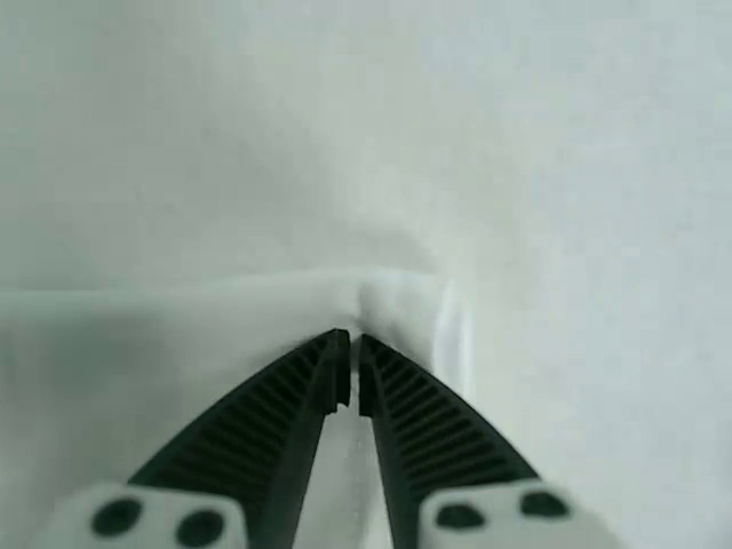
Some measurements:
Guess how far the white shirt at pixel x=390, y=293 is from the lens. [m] 0.135
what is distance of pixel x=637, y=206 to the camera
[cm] 12.5
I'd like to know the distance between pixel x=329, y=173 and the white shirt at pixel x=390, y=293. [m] 0.034
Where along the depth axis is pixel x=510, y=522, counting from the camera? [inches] 2.9
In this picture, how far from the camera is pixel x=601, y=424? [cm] 13.9
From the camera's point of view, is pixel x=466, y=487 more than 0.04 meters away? yes
